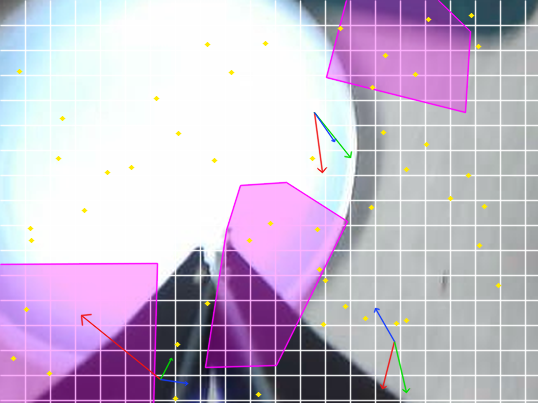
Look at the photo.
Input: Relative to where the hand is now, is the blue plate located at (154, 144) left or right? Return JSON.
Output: {"value": "left"}
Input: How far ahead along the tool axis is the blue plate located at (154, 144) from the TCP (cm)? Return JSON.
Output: {"value_cm": 21.9}
